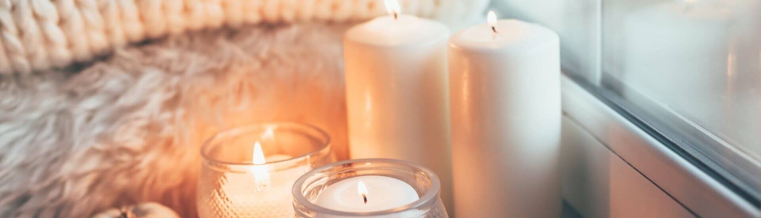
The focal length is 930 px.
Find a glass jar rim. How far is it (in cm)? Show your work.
Position in the image: (257, 127)
Edge pixels: (201, 146), (330, 138)
Size in pixels = sqrt((330 - 201)^2 + (146 - 138)^2) = 129 px
Physical size: about 7.1 cm
Depth = focal length * physical size / size in pixels = 930 * 7.1 / 129 = 51.2 cm
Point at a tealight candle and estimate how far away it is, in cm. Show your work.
Position in the image: (364, 195)
Edge pixels: (317, 197), (416, 192)
Size in pixels = sqrt((416 - 317)^2 + (197 - 192)^2) = 99 px
Physical size: about 4.6 cm
Depth = focal length * physical size / size in pixels = 930 * 4.6 / 99 = 43.2 cm
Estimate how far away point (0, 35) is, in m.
0.461
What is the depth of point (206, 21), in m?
0.515
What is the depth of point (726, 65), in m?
0.393
